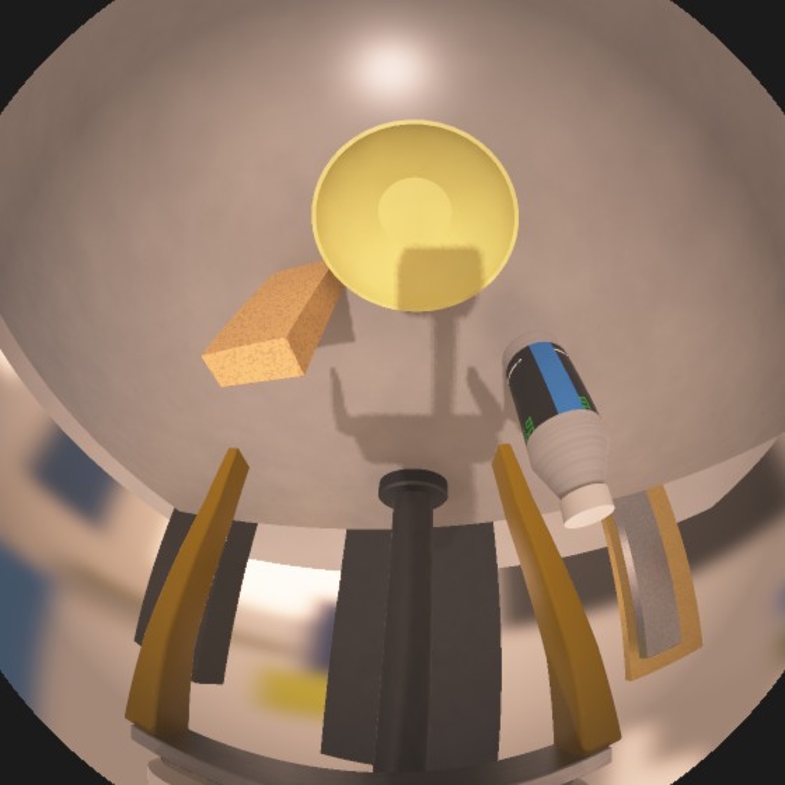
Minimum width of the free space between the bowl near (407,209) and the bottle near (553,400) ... 65 millimetres
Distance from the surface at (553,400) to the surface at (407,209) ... 141 millimetres
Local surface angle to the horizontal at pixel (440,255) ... 38°
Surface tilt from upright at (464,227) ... 52°
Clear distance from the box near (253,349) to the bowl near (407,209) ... 4 millimetres
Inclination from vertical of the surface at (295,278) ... 0°
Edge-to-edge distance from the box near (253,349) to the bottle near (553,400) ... 129 millimetres
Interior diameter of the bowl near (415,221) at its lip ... 102 millimetres
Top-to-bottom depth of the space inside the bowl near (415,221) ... 29 millimetres
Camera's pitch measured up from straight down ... 44°
